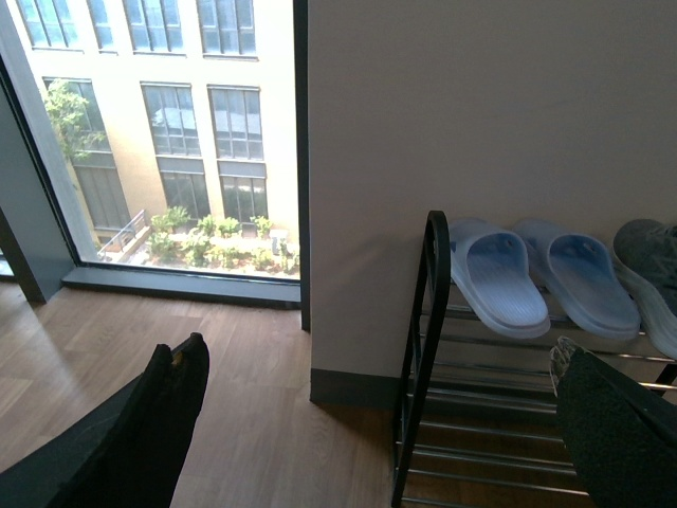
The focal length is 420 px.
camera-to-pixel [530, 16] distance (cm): 46.8
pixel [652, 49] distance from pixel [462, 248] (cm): 30.2
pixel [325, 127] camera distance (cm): 57.0
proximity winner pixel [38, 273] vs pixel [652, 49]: pixel [652, 49]
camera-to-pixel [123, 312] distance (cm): 121.8
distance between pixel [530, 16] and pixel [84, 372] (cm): 115.4
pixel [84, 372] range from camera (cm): 103.4
